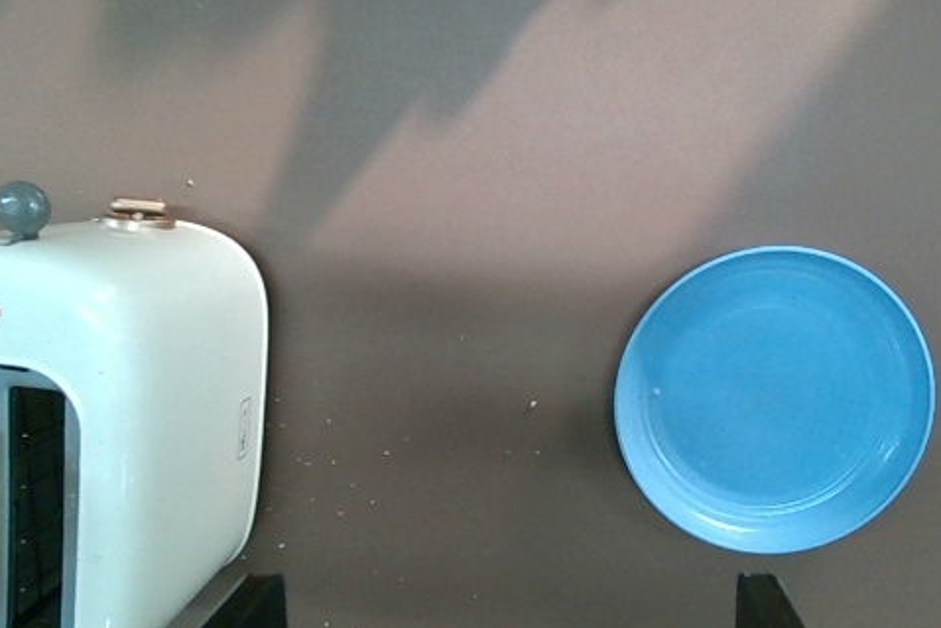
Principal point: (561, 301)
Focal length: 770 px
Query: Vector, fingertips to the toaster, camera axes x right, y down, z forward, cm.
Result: [-19.2, -4.4, 16.6]
